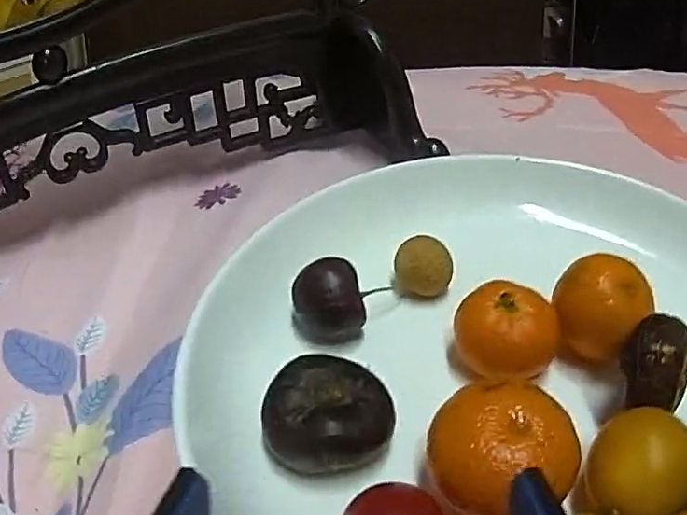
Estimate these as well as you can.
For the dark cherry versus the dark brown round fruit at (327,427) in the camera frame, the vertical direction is up.
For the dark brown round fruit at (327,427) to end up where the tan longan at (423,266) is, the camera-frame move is 4 centimeters right, 5 centimeters up and 6 centimeters forward.
